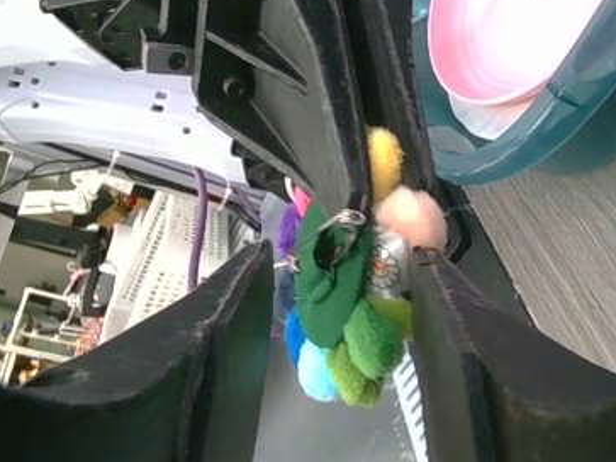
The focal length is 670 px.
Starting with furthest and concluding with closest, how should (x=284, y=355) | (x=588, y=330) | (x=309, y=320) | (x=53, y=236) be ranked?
(x=53, y=236), (x=284, y=355), (x=588, y=330), (x=309, y=320)

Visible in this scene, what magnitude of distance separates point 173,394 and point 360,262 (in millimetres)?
82

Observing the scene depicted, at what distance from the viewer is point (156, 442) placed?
66 mm

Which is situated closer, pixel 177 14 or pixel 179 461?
pixel 179 461

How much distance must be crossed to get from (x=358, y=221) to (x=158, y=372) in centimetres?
8.0

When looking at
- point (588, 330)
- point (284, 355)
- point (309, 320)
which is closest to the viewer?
point (309, 320)

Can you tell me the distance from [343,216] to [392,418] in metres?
0.36

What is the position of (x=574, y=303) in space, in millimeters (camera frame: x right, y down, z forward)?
(146, 39, 358)

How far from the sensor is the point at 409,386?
47.4cm

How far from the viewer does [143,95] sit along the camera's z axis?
1.540 ft

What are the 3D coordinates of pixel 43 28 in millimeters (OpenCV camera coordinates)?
(-139, -107, 351)

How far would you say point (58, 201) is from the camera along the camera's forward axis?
1358 mm

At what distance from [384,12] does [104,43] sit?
211 millimetres

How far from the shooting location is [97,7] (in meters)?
0.31

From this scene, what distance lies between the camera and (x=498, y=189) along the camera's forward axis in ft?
1.47

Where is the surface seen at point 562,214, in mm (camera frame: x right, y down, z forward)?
(151, -9, 384)

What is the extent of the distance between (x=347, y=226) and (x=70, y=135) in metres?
0.39

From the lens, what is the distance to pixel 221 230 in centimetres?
92.5

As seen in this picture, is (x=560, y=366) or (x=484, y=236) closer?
(x=560, y=366)

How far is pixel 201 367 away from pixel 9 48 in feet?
1.17

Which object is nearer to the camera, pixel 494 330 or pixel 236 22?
pixel 494 330

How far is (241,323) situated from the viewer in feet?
0.36

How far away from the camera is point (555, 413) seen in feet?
0.15
